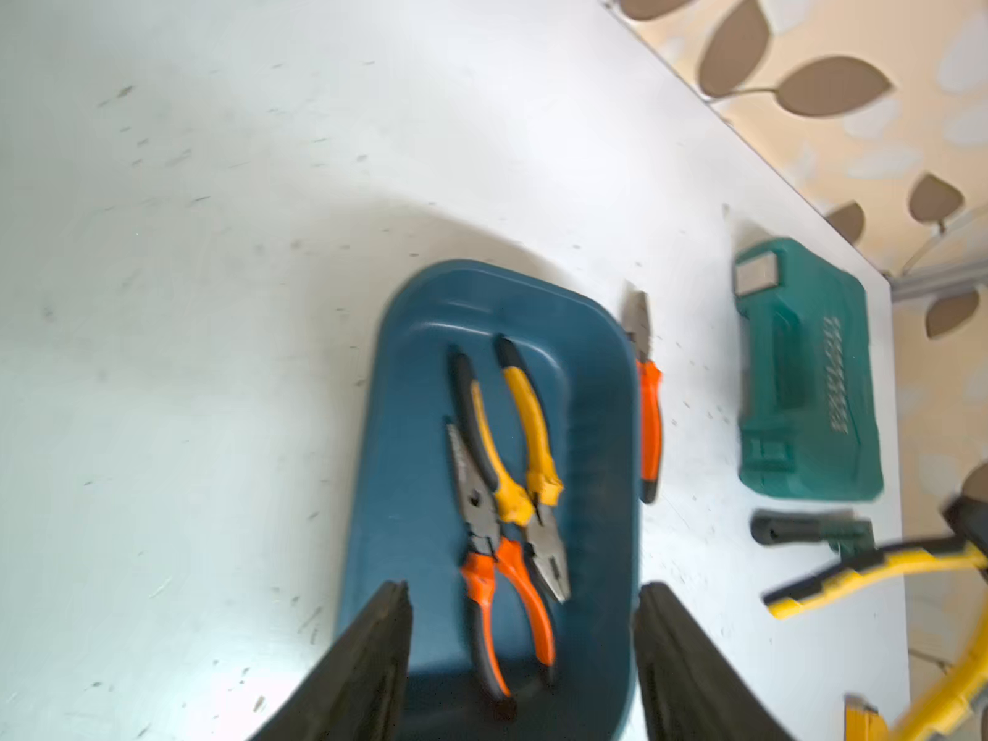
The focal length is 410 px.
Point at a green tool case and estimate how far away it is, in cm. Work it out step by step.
Location: (807, 385)
Edge pixels: (806, 248), (811, 499)
Span in the image = √((811 − 806)² + (499 − 248)²) = 251 px
True span ≈ 23.4 cm
Distance = focal length × true span / span in the image = 410 × 23.4 / 251 = 38.2 cm
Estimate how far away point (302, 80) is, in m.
0.25
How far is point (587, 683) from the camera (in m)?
0.25
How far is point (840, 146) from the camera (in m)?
0.52
